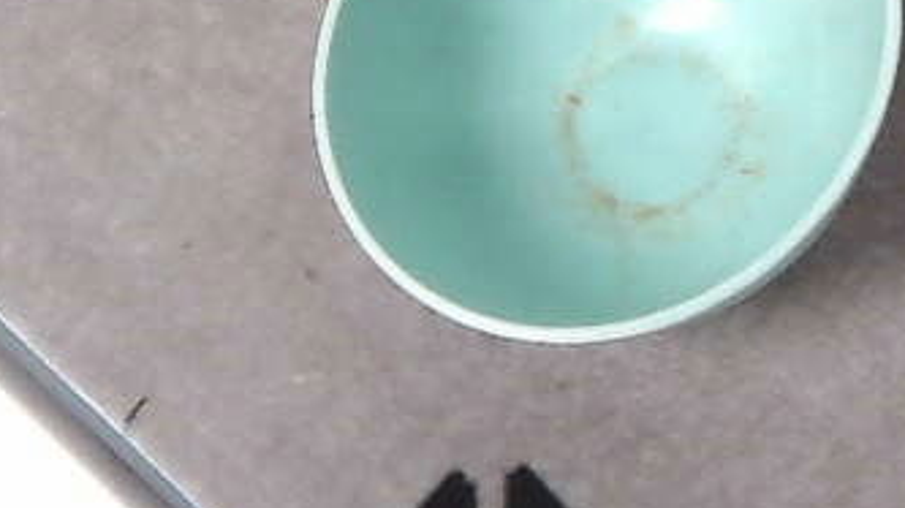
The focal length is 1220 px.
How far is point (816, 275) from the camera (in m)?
0.268
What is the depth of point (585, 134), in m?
0.289
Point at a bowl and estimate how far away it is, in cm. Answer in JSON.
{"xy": [612, 55], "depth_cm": 29.1}
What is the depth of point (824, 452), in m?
0.257
